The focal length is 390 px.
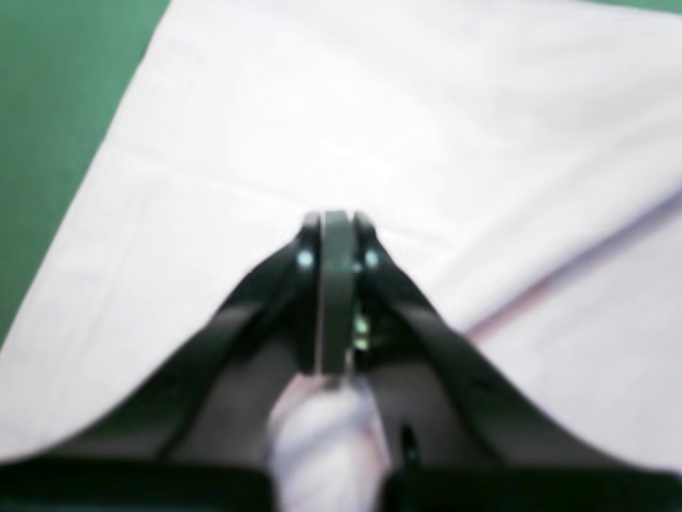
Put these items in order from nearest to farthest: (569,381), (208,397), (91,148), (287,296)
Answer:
(208,397) < (287,296) < (569,381) < (91,148)

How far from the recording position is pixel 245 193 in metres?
0.16

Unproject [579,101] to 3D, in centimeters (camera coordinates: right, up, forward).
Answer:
(10.3, 6.7, 17.0)

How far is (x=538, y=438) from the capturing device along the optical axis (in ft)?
0.18

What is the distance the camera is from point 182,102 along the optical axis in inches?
6.84

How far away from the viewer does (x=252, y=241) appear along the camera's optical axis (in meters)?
0.16

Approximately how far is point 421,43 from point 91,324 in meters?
0.19

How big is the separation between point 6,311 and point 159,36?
0.14 m

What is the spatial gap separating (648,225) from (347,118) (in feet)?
0.42

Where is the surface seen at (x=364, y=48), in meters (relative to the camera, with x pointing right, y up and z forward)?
(0.010, 0.096, 0.180)

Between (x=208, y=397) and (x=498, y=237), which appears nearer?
(x=208, y=397)

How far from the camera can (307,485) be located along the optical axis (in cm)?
13.3

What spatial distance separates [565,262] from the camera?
0.15 m

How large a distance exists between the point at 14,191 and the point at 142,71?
7.9cm

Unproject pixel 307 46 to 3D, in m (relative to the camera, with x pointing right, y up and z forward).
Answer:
(-0.016, 0.098, 0.181)

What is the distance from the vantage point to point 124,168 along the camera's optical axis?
6.54 inches

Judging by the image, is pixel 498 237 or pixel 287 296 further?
pixel 498 237

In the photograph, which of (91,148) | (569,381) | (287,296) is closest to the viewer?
(287,296)

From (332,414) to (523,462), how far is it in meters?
0.10

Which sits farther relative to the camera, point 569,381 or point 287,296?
point 569,381

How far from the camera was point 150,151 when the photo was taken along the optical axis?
16.8 cm

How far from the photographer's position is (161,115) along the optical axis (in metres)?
0.17

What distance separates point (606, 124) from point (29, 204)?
0.25 meters
